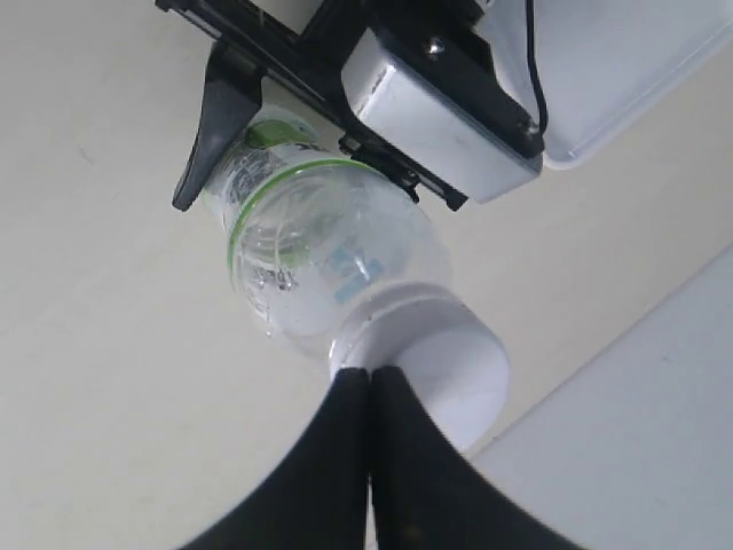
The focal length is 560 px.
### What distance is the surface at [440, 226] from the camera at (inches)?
The depth is 15.3 inches.

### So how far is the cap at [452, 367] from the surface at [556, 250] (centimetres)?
About 34.1 centimetres.

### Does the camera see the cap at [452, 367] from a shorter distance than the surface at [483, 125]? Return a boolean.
True

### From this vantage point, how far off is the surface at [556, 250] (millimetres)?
Somewhere near 436 millimetres.

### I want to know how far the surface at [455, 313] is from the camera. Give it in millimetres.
Somewhere near 127 millimetres.

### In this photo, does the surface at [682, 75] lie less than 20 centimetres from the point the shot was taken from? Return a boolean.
False

